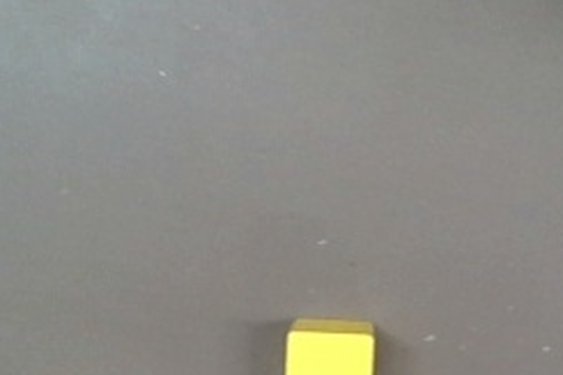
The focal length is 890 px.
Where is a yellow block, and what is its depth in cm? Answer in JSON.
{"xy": [332, 353], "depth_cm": 51.4}
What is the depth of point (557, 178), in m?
0.54
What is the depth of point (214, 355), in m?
0.57
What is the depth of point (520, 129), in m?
0.54
